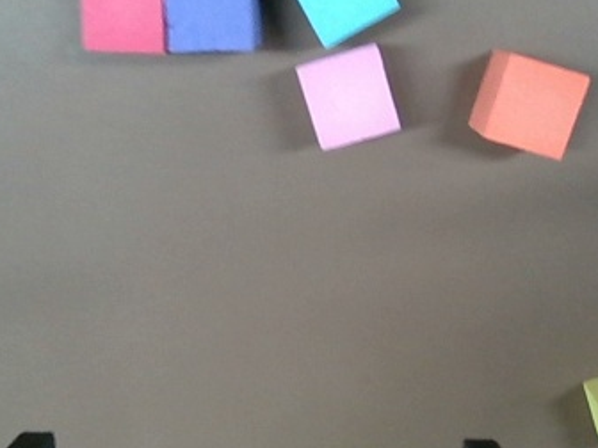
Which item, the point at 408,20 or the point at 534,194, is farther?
the point at 534,194

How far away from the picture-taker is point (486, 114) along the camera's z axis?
1.665 ft

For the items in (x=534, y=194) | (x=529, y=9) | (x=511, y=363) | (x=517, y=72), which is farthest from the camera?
(x=511, y=363)

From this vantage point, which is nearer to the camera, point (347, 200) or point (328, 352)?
point (347, 200)

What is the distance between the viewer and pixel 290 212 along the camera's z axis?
584 mm

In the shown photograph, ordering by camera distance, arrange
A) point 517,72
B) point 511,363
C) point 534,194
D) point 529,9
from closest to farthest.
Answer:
point 517,72, point 529,9, point 534,194, point 511,363

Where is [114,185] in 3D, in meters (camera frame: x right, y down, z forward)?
(-0.156, -0.033, 0.585)

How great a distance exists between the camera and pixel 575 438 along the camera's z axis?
0.633 m

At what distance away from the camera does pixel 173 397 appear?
2.104ft

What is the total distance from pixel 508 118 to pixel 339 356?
25.9 centimetres

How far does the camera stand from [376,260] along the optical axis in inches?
23.33

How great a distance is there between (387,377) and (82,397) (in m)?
0.284

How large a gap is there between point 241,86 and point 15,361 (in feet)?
1.091

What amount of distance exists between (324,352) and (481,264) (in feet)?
0.521

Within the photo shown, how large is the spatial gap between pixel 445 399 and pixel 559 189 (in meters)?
0.214

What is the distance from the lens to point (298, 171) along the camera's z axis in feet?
1.882

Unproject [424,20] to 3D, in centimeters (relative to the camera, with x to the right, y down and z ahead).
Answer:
(9.8, -15.9, 53.4)

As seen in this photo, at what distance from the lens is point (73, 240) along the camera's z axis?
1.972 ft

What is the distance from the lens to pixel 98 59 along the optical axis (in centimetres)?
55.4

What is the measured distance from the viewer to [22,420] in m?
0.657

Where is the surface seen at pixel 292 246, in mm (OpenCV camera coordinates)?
(-5, 19, 593)

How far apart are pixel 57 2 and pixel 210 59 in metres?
0.129

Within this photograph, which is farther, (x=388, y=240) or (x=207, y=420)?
(x=207, y=420)
